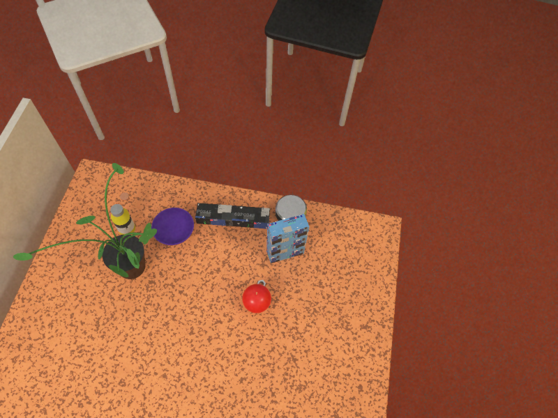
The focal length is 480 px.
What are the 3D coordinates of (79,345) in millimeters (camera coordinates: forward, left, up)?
(1136, 472, -324)

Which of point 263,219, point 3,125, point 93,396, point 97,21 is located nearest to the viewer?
point 93,396

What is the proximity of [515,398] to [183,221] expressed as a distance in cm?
139.6

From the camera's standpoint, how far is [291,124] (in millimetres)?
2353

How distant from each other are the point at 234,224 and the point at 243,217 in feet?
0.116

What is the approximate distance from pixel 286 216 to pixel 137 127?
1305 mm

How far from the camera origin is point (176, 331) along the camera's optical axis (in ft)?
3.809

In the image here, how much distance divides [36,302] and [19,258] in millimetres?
256

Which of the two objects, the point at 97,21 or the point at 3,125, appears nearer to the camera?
the point at 97,21

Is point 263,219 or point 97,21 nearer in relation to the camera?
point 263,219

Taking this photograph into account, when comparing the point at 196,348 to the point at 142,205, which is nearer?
the point at 196,348

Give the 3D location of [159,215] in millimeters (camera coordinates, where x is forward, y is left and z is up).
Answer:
(1282, 319, -18)

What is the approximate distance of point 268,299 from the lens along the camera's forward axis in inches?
45.39

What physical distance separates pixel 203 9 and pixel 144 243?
205.7 cm

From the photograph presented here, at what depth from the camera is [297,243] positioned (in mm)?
1195

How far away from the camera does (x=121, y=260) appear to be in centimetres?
114.9

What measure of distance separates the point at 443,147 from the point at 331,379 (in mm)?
1539

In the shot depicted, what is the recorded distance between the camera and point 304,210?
1.296 metres

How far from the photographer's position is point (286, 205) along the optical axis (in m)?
1.301

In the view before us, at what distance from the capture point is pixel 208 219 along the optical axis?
4.191ft

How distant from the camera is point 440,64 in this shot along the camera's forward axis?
101.89 inches

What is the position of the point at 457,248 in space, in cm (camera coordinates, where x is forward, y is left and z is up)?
(206.0, -76.4, -16.9)

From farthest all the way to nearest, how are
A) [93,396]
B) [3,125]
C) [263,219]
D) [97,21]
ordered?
[3,125] → [97,21] → [263,219] → [93,396]
